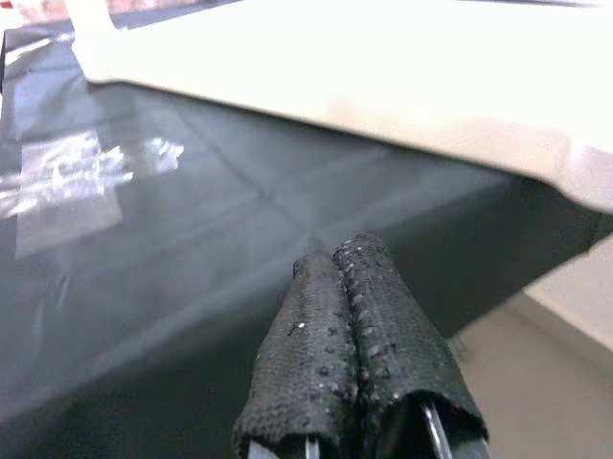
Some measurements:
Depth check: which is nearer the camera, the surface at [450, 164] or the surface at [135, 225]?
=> The surface at [135, 225]
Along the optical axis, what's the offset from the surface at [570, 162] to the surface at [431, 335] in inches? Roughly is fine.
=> Approx. -8 inches
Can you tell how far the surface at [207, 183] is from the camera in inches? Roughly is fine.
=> Approx. 11 inches
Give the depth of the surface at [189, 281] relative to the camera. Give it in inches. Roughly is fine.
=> Approx. 8 inches
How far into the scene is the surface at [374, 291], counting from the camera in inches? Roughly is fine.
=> Approx. 3 inches
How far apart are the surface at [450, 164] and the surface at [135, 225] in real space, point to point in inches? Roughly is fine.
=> Approx. 9 inches
